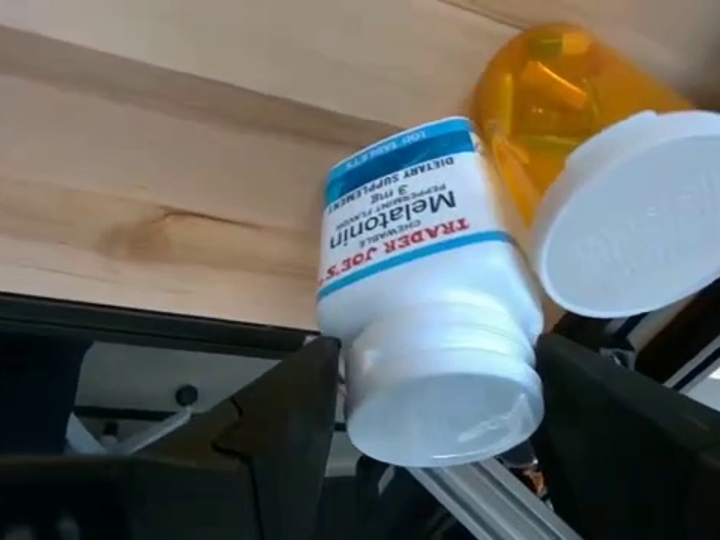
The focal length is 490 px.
Q1. Does moving the black frame rail near (87, 324) a short way to the left in the image take it farther from the orange bottle near (567, 104)?
A1. yes

Q2. A bar sliding in from the left side of the image would reach which one last, the white Melatonin bottle near (411, 285) or the orange bottle near (567, 104)?
A2. the orange bottle

Q3. Using top-left origin pixel coordinates, which of the black frame rail near (87, 324) or the orange bottle near (567, 104) has the minimum vertical coordinate?
A3. the orange bottle

Q4. If the black frame rail near (87, 324) started tipping sideways toward the white Melatonin bottle near (411, 285), which side of the black frame rail near (87, 324), left or right as the camera sees it, would need a brace?
A4. right

